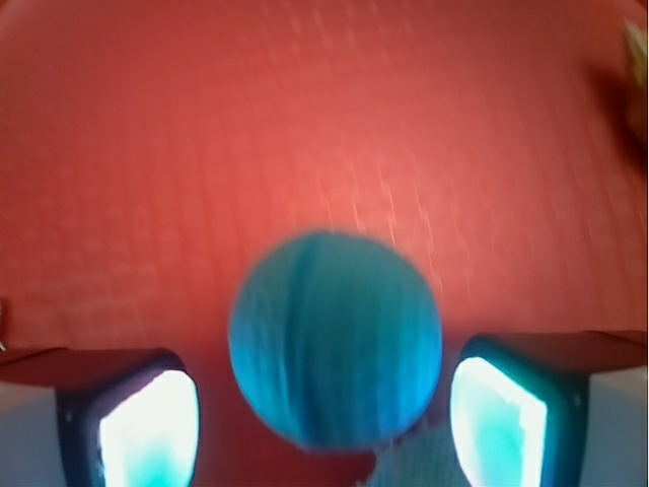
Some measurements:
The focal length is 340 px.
Relative to the camera, pixel x=269, y=212 sits at a depth of 9.5 centimetres.
Looking through the camera, pixel x=437, y=252 is about 8.9 centimetres away.
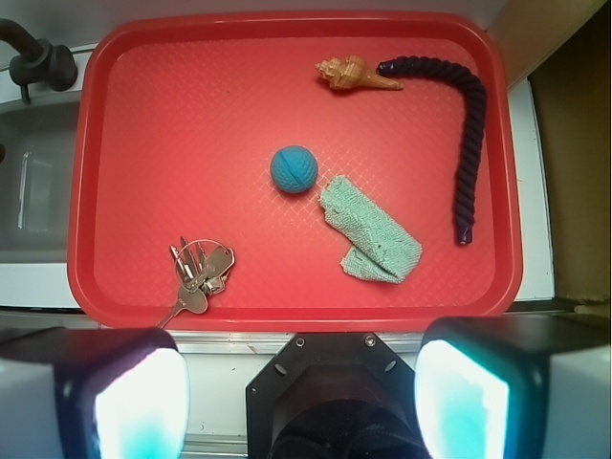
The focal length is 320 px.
Relative to the camera, pixel x=317, y=15 sits at a depth of 29.9 centimetres.
Looking through the camera, pixel x=248, y=150 is about 30.5 centimetres away.
